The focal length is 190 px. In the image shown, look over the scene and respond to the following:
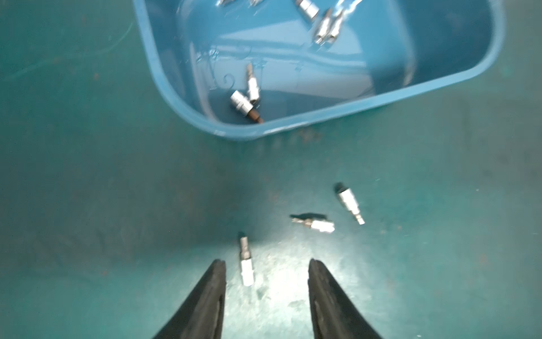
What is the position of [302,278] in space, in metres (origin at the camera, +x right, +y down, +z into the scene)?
(0.029, 0.091, 0.162)

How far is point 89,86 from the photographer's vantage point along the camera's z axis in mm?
157

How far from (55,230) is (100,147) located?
66 millimetres

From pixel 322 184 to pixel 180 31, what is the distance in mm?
177

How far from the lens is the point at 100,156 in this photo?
0.153 m

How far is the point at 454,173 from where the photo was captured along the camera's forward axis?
191 millimetres

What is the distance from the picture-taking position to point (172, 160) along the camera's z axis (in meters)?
0.159

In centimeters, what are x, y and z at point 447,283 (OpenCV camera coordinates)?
(16.9, 10.4, 17.8)

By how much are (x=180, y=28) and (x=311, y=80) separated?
124mm

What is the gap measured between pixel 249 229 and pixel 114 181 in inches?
4.53

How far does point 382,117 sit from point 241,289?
0.197 meters

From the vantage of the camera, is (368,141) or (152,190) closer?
(152,190)

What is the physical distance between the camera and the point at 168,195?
15.6cm

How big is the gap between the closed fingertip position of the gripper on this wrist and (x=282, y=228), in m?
0.070

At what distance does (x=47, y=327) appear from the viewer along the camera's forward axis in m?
0.137

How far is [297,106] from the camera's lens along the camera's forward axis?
0.175 metres

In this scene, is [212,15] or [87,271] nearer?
[87,271]

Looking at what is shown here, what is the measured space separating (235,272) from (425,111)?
235 millimetres

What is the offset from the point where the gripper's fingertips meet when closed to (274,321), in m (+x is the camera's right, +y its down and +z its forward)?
(0.005, 0.070, 0.060)

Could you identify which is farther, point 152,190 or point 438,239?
point 438,239

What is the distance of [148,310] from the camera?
0.146m

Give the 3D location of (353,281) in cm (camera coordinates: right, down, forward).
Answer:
(7.5, 9.6, 16.7)

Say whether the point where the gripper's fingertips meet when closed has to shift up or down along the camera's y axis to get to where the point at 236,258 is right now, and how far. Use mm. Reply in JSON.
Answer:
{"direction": "down", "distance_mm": 22}

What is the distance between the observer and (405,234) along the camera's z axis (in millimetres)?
178

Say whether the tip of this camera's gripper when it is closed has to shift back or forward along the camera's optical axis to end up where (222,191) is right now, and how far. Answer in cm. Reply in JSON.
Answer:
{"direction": "forward", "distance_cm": 6.7}
